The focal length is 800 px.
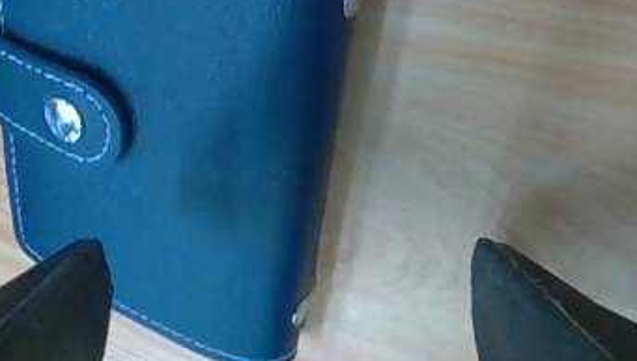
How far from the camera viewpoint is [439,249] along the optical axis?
160mm

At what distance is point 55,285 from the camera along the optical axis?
117mm

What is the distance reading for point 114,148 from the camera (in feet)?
0.517

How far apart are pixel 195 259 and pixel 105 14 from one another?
53 millimetres

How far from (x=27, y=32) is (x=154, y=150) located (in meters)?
0.035

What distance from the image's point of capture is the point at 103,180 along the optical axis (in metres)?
0.168

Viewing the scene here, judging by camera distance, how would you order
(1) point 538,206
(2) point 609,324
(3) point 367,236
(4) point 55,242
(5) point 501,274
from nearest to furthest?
(2) point 609,324
(5) point 501,274
(1) point 538,206
(3) point 367,236
(4) point 55,242

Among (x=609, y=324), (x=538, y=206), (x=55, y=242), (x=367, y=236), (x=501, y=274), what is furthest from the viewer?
(x=55, y=242)

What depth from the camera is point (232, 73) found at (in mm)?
140

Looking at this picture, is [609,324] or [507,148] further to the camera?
[507,148]

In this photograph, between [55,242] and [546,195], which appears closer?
[546,195]

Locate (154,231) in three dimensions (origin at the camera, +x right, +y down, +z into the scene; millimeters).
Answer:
(-35, 11, 168)

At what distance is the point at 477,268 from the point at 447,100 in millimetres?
30

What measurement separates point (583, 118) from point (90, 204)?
0.103 metres

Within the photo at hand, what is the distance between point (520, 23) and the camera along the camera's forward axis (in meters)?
0.132

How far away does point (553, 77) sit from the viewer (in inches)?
5.25

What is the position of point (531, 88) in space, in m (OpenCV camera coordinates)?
(0.036, -0.015, 0.136)

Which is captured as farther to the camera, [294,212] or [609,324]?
[294,212]

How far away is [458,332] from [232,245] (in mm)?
50

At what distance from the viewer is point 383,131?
0.504 feet

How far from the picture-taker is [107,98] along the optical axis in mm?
153

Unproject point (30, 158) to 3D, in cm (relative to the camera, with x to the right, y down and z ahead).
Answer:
(-6.4, -0.5, 17.6)
